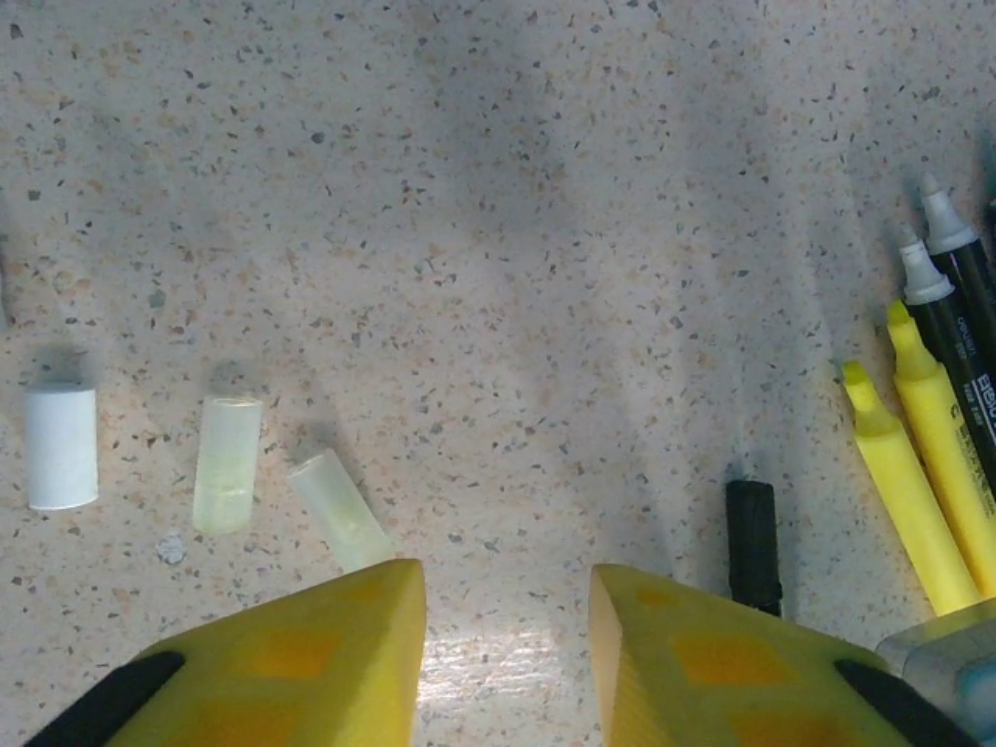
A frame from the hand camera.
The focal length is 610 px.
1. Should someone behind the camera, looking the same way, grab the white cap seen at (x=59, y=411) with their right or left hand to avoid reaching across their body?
left
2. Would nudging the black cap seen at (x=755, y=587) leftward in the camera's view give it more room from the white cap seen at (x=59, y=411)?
no
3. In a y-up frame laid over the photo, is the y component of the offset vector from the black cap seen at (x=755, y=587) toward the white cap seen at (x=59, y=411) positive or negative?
positive
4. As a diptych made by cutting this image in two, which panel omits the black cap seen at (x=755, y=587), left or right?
left
